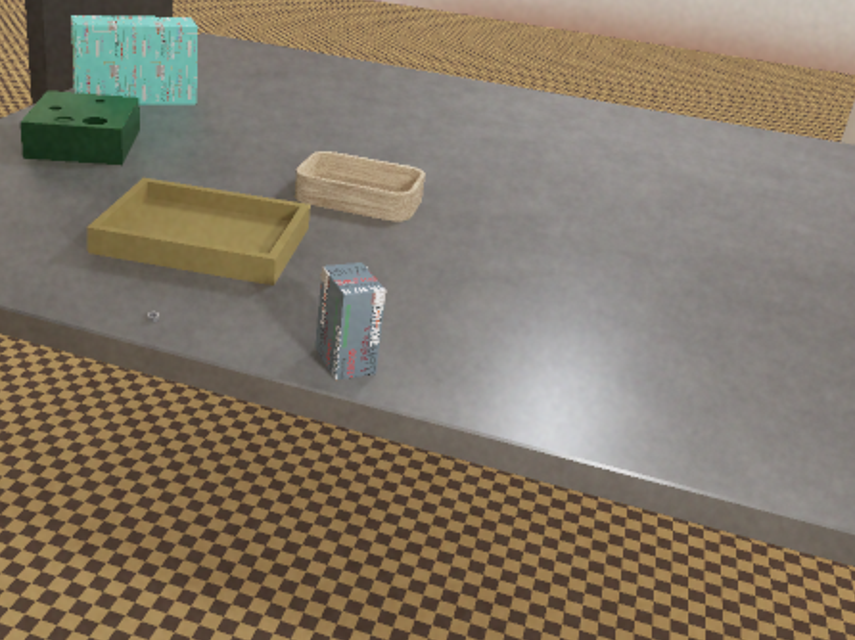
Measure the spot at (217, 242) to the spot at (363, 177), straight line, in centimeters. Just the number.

25.6

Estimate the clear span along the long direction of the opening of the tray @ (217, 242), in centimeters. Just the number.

17.0

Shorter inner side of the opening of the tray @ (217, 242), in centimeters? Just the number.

12.2

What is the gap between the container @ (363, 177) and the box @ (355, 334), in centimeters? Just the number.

27.1

